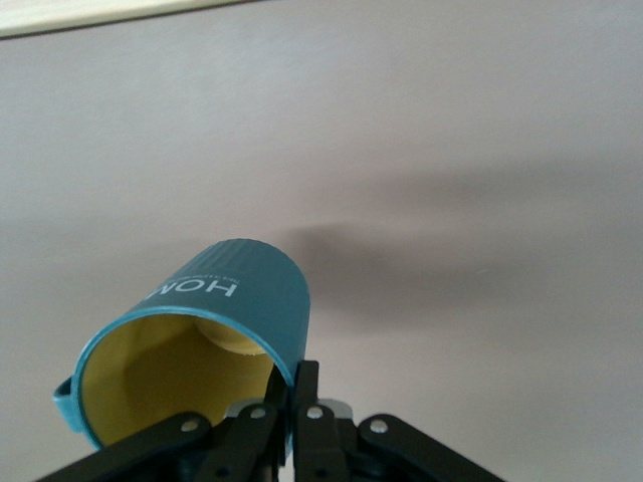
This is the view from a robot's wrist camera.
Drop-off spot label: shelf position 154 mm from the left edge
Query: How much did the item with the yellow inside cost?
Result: Can't tell from the photo
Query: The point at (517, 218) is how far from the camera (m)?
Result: around 0.306 m
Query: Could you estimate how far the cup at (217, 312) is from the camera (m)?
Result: around 0.130 m
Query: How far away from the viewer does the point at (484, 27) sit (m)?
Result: around 0.268 m
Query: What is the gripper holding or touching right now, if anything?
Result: A blue mug
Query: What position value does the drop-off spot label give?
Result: The label gives 154 mm from the left edge.
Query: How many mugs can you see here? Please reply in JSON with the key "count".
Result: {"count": 1}
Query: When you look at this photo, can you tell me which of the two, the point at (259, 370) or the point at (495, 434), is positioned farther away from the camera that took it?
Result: the point at (495, 434)
